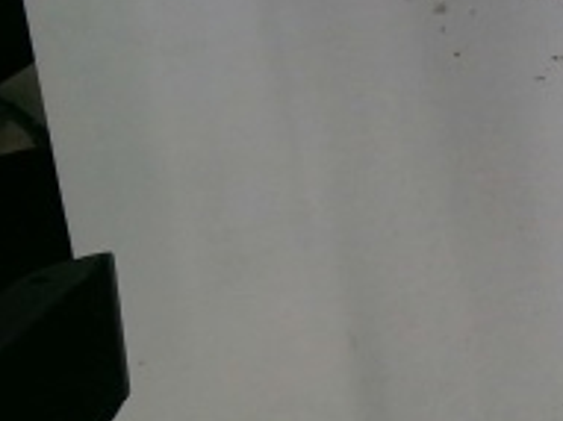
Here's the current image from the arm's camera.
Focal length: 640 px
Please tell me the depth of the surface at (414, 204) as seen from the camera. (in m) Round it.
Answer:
0.29 m
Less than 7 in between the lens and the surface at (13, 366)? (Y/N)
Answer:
Y
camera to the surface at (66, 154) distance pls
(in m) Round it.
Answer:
0.30 m
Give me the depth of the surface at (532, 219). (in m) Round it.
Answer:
0.29 m
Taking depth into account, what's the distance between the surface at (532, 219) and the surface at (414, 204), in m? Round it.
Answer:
0.06 m
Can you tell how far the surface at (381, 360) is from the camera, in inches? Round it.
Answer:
11 in
